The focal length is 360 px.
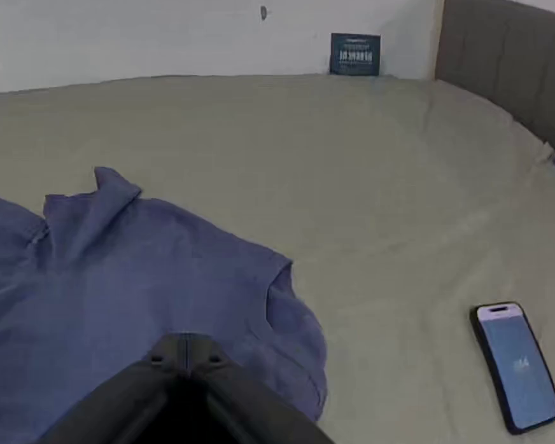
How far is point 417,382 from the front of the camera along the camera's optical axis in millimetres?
308

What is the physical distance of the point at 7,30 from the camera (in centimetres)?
82.7

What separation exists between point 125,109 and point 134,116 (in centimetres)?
6.2

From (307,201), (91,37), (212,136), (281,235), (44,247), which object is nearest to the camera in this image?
(44,247)

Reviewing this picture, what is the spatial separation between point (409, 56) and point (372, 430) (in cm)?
122.0

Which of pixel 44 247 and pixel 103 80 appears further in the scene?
pixel 103 80

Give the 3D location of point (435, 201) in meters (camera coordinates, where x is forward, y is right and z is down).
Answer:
(0.519, 0.239, -0.025)

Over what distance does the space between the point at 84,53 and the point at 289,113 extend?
0.72 m

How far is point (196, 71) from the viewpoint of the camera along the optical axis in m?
1.07

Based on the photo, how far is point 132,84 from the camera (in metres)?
0.92

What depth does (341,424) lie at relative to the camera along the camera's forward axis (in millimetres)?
275

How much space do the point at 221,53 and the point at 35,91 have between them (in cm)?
60.6

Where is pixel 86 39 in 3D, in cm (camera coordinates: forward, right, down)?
(92.1, -58.1, -57.3)

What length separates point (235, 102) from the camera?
813mm

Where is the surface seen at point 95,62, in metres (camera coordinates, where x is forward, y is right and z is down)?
(0.974, -0.569, -0.511)

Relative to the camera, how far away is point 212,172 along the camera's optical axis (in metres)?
0.55

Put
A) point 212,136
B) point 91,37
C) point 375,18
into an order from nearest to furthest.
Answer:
point 212,136
point 91,37
point 375,18

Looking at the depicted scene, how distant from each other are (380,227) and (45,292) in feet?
1.33

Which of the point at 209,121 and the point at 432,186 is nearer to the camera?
the point at 432,186

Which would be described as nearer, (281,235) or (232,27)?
(281,235)

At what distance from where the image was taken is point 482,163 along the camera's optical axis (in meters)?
0.60

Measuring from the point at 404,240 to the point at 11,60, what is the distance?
1259 millimetres

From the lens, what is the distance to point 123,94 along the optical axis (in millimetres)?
844
